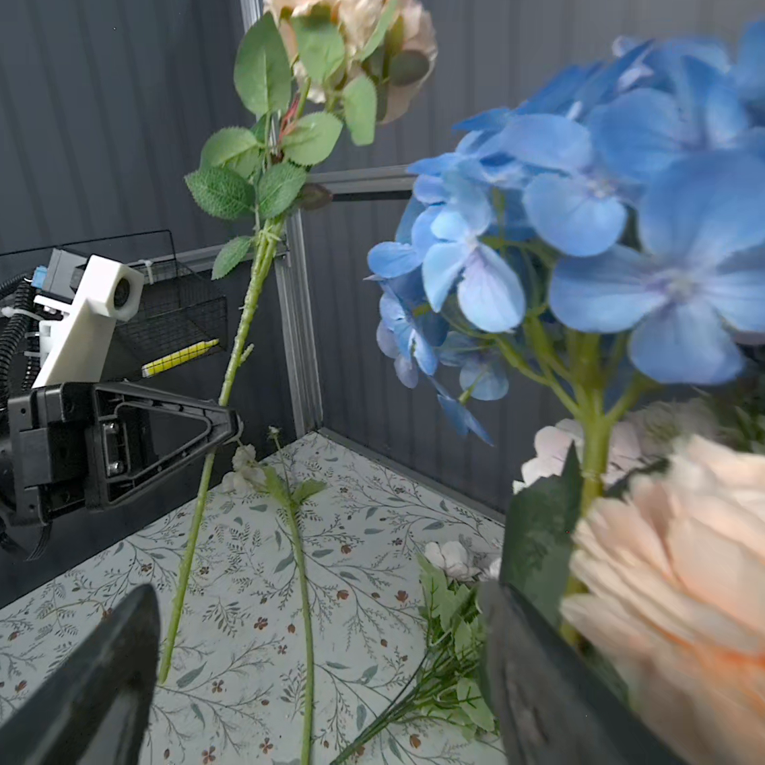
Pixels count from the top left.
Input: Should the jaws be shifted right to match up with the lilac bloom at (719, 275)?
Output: Yes
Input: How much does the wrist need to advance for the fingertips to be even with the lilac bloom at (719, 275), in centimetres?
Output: 2.9 cm from the fingertips.
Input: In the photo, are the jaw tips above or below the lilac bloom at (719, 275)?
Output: In the photo, the jaw tips are below the lilac bloom at (719, 275).
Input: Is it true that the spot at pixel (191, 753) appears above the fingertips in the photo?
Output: No.
